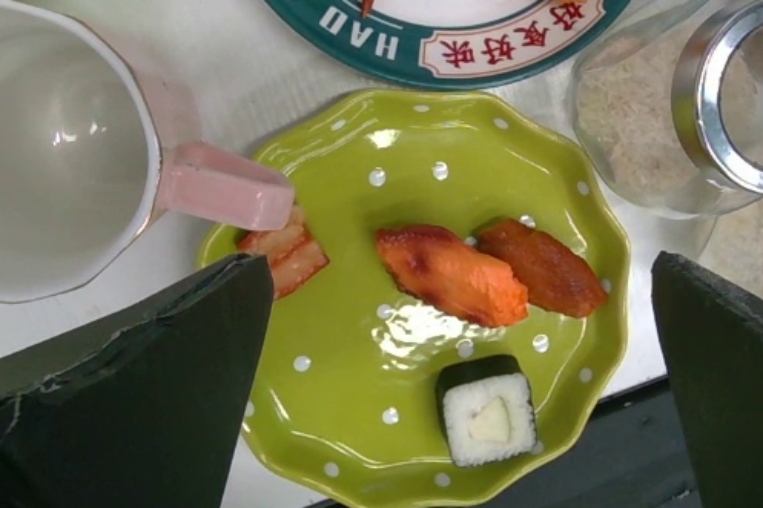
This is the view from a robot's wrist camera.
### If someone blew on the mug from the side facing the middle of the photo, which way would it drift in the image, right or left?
Left.

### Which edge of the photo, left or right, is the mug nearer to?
Left.

